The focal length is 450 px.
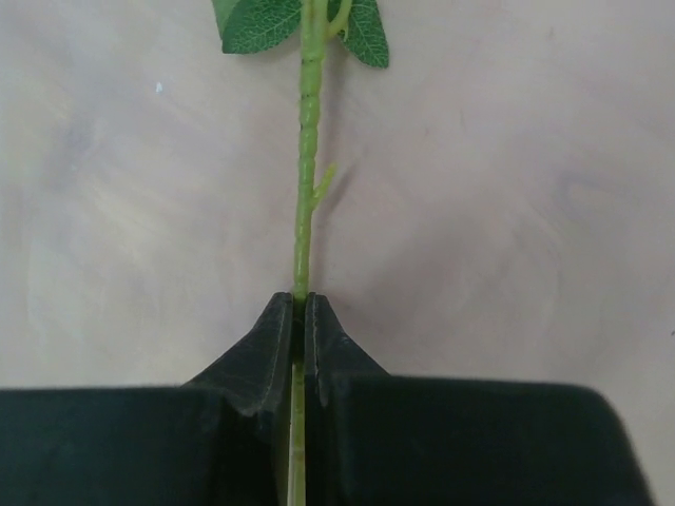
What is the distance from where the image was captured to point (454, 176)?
0.489 ft

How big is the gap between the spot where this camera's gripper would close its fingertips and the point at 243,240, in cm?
2.5

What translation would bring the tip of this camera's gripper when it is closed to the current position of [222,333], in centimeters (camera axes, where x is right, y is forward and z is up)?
(-2.1, 0.4, -1.1)

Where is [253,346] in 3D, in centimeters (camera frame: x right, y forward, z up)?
(-1.8, 9.6, -2.0)

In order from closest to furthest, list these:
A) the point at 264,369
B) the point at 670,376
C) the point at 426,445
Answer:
1. the point at 426,445
2. the point at 264,369
3. the point at 670,376

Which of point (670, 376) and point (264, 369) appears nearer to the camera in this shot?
point (264, 369)

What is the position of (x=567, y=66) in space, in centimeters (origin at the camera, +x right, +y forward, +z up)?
(7.2, 14.8, 5.9)

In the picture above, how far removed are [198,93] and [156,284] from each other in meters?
0.07

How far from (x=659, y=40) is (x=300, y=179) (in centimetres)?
11.8

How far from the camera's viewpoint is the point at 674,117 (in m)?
0.15

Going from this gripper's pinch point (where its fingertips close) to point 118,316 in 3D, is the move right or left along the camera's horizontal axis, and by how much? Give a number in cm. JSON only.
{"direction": "left", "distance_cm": 5.9}

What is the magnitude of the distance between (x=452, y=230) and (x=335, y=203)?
3.9 cm

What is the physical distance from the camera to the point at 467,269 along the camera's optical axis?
0.15 metres

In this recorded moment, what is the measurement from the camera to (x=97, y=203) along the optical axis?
0.512ft

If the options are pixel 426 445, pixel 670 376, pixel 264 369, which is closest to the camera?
pixel 426 445

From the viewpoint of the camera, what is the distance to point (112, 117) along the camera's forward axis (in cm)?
15.6

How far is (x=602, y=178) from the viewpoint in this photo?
14.6 cm

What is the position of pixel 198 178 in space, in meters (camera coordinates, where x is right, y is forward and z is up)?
(-0.048, 0.154, 0.026)

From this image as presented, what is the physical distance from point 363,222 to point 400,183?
1.7 centimetres

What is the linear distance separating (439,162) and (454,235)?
0.079 feet

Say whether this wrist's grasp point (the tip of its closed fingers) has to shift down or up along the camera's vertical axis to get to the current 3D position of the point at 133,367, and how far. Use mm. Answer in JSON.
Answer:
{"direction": "down", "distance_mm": 23}

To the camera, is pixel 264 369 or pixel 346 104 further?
pixel 346 104

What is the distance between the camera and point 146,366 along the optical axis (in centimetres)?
15.4

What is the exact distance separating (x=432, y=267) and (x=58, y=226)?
0.438 feet

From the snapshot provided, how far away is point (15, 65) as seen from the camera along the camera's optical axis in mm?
159

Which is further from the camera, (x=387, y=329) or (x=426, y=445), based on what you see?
(x=387, y=329)

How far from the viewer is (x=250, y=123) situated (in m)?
0.15
